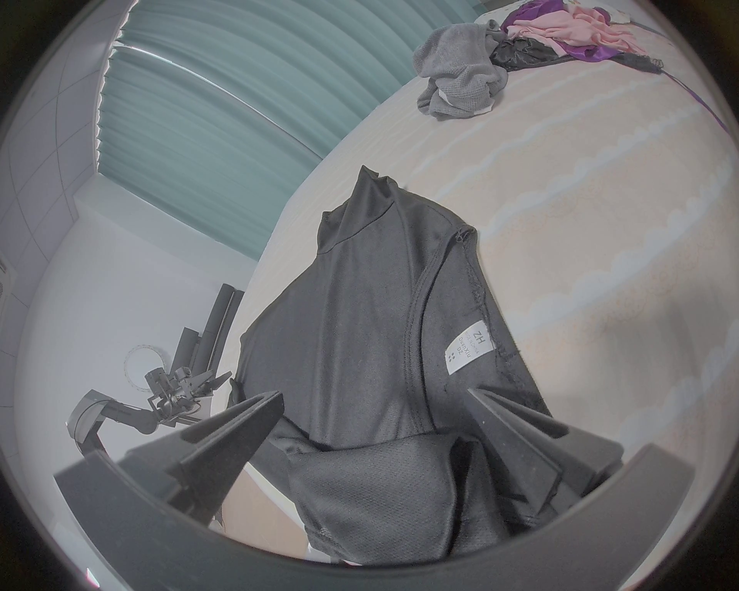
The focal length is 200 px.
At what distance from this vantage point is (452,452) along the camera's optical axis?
79mm

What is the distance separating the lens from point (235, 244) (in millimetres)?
2173

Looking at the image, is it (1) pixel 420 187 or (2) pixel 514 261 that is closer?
(2) pixel 514 261

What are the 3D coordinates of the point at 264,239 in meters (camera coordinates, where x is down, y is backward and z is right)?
(-0.668, -2.152, -1.240)

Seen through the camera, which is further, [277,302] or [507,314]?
[277,302]

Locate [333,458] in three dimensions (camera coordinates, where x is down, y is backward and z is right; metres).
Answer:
(0.124, -0.125, -0.027)

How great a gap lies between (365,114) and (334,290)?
1476 mm

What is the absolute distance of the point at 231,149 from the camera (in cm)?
121.2

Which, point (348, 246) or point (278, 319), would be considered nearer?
point (348, 246)

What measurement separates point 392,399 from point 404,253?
125 millimetres

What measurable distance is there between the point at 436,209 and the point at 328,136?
5.063ft

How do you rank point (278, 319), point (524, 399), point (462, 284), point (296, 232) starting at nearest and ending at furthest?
point (524, 399) → point (462, 284) → point (278, 319) → point (296, 232)

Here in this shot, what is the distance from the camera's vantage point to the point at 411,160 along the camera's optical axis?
0.870 ft

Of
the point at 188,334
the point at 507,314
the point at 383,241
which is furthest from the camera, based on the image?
the point at 188,334

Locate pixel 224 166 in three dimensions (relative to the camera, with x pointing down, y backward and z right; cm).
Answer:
(-113.7, -132.8, -127.6)

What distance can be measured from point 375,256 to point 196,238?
2.70 m

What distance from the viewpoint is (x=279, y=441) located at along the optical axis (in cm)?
17.4

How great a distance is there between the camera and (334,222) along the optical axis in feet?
1.07

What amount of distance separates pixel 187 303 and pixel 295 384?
7.757 ft

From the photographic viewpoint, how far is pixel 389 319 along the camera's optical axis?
0.16m

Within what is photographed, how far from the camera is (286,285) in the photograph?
41.3 centimetres

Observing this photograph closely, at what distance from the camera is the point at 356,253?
0.797ft

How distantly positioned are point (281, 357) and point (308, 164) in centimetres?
166.3
